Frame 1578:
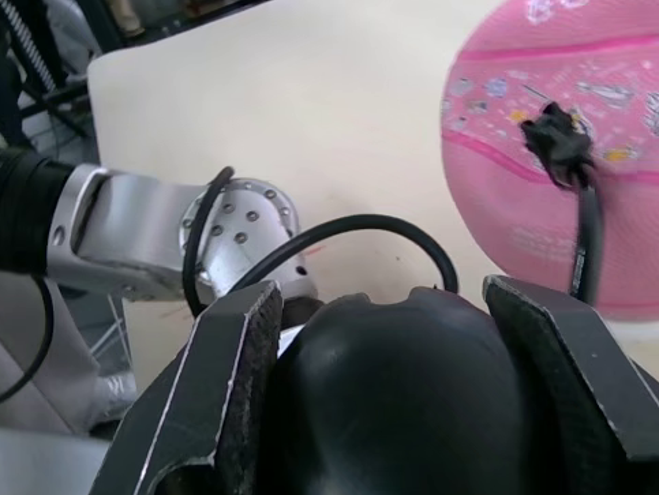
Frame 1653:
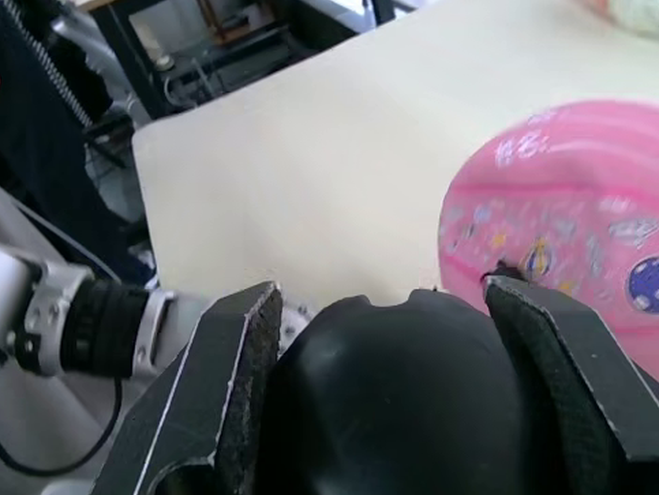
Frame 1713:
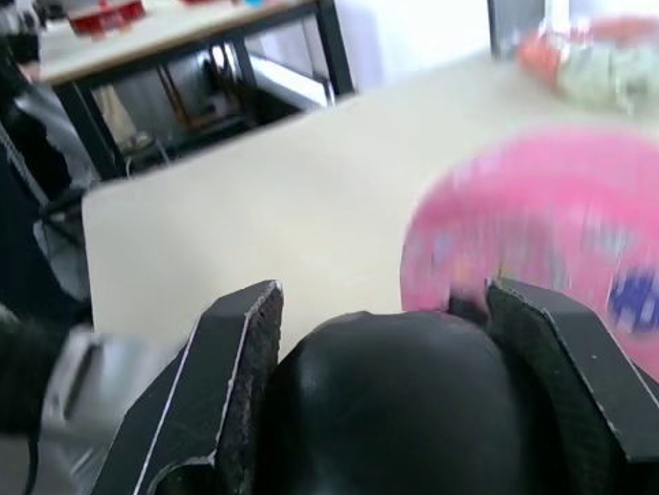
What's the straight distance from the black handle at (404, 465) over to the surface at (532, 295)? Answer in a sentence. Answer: Between the black handle at (404, 465) and the surface at (532, 295), the distance is 0.034 m.
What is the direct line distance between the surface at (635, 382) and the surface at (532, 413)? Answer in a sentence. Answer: The 3D distance between the surface at (635, 382) and the surface at (532, 413) comes to 0.013 m.
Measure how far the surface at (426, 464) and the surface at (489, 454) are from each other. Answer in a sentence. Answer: The distance from the surface at (426, 464) to the surface at (489, 454) is 0.008 m.
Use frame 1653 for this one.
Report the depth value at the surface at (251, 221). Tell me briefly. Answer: The depth of the surface at (251, 221) is 0.556 m.
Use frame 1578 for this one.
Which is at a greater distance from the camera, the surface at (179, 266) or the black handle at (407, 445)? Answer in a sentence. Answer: Of the surface at (179, 266) and the black handle at (407, 445), the one sitting further away is the surface at (179, 266).
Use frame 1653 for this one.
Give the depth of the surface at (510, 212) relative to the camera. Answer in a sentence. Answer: Along the camera's viewing axis, the surface at (510, 212) is 0.310 m out.
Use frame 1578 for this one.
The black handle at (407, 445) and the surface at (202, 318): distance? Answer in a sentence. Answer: Going straight from the black handle at (407, 445) to the surface at (202, 318) covers 0.034 m.
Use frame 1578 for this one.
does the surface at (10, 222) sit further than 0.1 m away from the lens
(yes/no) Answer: Yes.
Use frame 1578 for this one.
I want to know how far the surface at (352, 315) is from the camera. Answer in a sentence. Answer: The surface at (352, 315) appears at a camera distance of 0.079 m.
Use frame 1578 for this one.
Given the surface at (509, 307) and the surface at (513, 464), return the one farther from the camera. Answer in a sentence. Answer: Out of the surface at (509, 307) and the surface at (513, 464), the one further from the camera is the surface at (509, 307).
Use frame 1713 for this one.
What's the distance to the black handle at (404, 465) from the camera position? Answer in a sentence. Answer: Looking through the camera, the black handle at (404, 465) is about 0.061 m away.
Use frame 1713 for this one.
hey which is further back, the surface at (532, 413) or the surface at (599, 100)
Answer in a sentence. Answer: Of the surface at (532, 413) and the surface at (599, 100), the more distant from the viewpoint is the surface at (599, 100).
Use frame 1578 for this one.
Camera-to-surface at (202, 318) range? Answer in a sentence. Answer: The camera is separated from the surface at (202, 318) by 0.078 m.
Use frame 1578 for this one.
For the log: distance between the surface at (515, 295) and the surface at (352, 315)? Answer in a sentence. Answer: The vector from the surface at (515, 295) to the surface at (352, 315) has a length of 0.026 m.
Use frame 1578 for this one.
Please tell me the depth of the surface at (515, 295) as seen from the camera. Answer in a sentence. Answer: The range from the camera to the surface at (515, 295) is 0.083 m.
